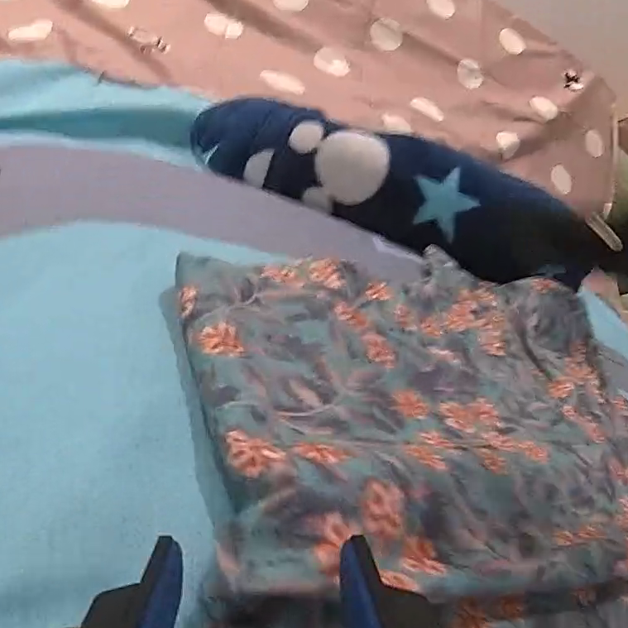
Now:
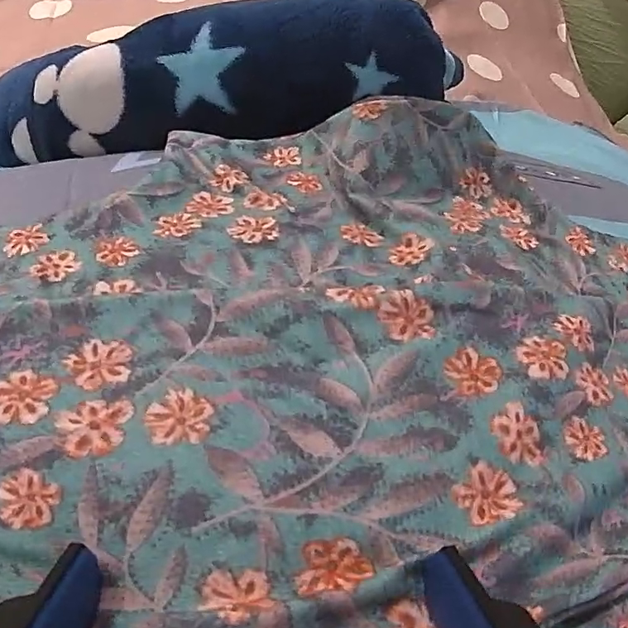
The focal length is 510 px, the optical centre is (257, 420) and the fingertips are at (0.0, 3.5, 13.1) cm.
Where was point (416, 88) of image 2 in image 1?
[568, 280]
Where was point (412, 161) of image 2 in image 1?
[555, 327]
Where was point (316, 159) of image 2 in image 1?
[505, 307]
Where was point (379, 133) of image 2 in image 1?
[544, 304]
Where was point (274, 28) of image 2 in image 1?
[502, 199]
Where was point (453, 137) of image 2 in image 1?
[576, 320]
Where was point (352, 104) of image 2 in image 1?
[531, 276]
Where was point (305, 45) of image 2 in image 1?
[515, 219]
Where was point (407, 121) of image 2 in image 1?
[559, 300]
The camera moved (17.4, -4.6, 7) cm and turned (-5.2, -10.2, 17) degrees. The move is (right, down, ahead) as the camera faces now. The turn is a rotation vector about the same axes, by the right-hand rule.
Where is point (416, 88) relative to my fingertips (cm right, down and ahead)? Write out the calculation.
In image 1: (568, 280)
Lens distortion: too large to triangulate
Depth ≈ 20.7 cm
Right of the camera ≈ 8.0 cm
Down from the camera ≈ -16.7 cm
Offset = (right, down, depth) - fingertips = (8.0, -16.7, 20.7) - (0.0, 3.5, 13.1) = (8.0, -20.2, 7.6) cm
If I closed now, would that point be between the fingertips? no
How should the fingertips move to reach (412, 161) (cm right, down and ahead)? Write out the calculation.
In image 1: (555, 327)
Lens distortion: too large to triangulate
Depth ≈ 21.1 cm
Right of the camera ≈ 7.4 cm
Down from the camera ≈ -12.3 cm
Offset = (right, down, depth) - fingertips = (7.4, -12.3, 21.1) - (0.0, 3.5, 13.1) = (7.4, -15.8, 8.0) cm
If I closed now, would that point be between the fingertips? no
